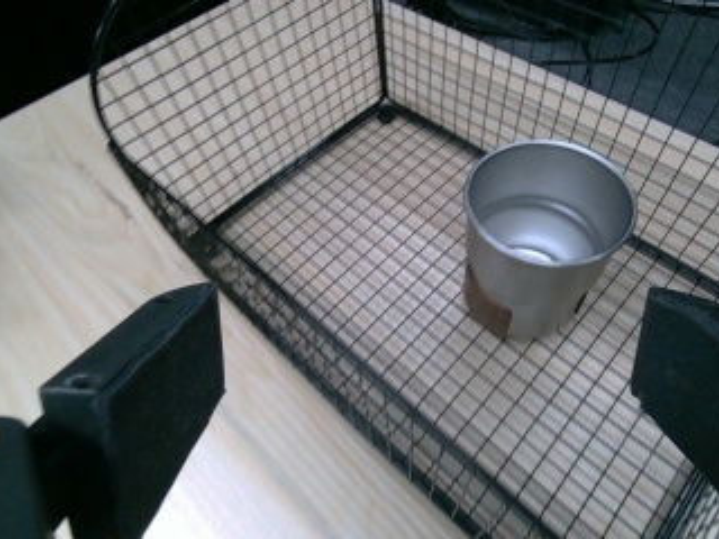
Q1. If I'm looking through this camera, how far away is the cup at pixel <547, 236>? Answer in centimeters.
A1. 28.3 cm.

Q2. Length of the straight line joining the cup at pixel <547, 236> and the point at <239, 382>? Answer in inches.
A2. Somewhere around 7.9 in.

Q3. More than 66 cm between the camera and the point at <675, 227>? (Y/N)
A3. N

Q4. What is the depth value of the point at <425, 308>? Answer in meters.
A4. 0.297 m or so.

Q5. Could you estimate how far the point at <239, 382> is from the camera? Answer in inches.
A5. Somewhere near 11.3 in.

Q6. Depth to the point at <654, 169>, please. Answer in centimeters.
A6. 33.7 cm from the camera.

